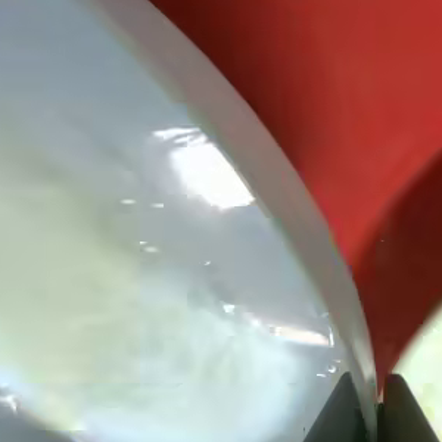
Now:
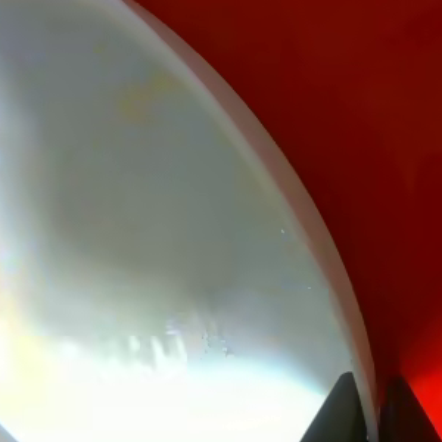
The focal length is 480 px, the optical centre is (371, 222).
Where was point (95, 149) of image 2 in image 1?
[210, 83]
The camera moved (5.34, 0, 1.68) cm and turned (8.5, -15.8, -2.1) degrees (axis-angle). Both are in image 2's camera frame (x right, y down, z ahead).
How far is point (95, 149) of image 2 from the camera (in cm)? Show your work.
Match in image 1: (210, 83)
Lens distortion: small
Without the rotation = (210, 83) rotated by (-8.5, 15.8, 2.1) degrees = (354, 160)
Parallax in x = 354 - 95 = 259 px
Pixels from centre = 354 - 371 = -17 px
Depth = (focal length * move right - pixels from centre * move ahead) / parallax = (480 * 5.34 - (-17) * 1.68) / 259 = (2563.2 - (-28.56)) / 259 = 2591.76 / 259 = 10.0 cm
